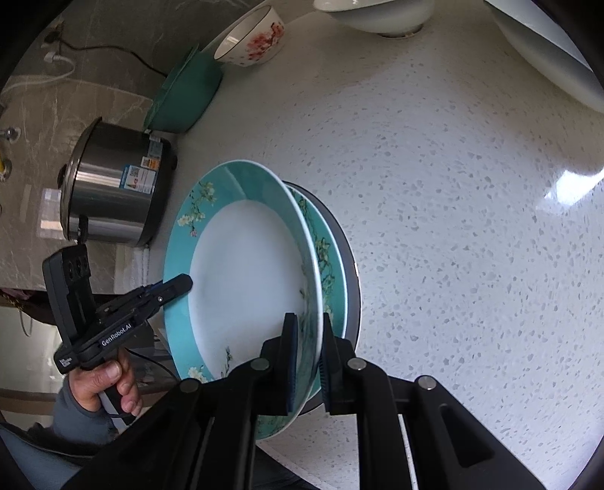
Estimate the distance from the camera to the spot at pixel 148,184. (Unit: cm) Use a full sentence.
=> The image puts the spot at pixel 148,184 at a depth of 32.6 cm.
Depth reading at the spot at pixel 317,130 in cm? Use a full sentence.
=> From the lens, the spot at pixel 317,130 is about 17.1 cm away.
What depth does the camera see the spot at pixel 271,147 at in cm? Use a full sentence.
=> The spot at pixel 271,147 sits 20.3 cm from the camera.
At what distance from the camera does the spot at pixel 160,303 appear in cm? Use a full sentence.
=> The range from the camera to the spot at pixel 160,303 is 19.7 cm.
